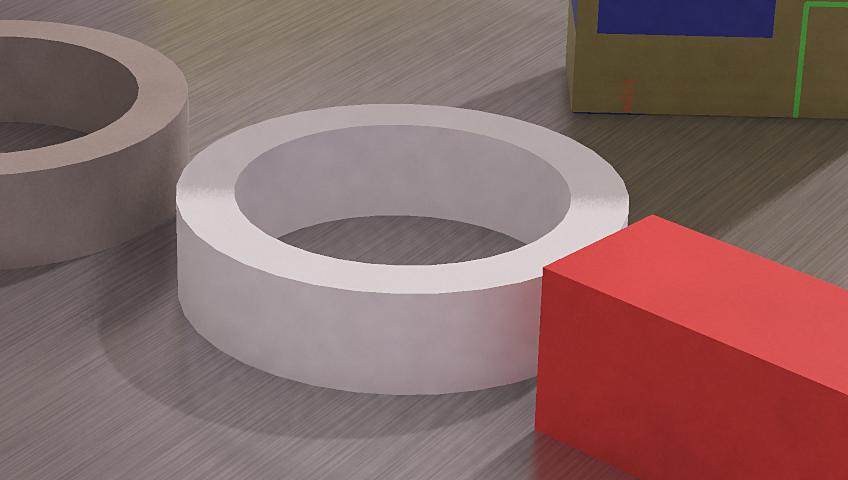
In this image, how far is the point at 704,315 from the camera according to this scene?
467 mm

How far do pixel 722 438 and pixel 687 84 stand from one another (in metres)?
0.20

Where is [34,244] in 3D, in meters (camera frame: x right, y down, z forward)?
(-0.090, 0.001, 0.560)

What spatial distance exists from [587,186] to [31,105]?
16.5 cm

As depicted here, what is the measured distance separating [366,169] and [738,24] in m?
0.12

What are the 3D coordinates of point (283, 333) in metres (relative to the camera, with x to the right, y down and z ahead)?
(-0.030, 0.020, 0.513)

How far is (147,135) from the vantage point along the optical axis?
57.2cm

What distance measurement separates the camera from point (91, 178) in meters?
0.56

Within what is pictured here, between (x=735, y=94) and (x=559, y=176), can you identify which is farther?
(x=735, y=94)

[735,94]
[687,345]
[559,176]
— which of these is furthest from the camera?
[735,94]

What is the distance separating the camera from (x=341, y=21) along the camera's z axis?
71.1cm

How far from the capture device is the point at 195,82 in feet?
2.19

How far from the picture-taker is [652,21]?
64.0 cm

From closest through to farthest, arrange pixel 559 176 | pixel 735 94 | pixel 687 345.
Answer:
pixel 687 345 < pixel 559 176 < pixel 735 94

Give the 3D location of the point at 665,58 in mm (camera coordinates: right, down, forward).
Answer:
(64, -48, 645)

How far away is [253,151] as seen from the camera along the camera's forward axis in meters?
0.56

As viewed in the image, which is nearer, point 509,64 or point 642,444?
point 642,444

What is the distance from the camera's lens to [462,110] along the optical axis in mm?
591

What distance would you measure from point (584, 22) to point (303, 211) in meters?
0.10

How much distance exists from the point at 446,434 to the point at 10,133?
187 millimetres

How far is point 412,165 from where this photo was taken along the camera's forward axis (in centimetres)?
58.6

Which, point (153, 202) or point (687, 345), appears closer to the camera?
point (687, 345)

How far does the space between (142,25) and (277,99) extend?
6.8 centimetres
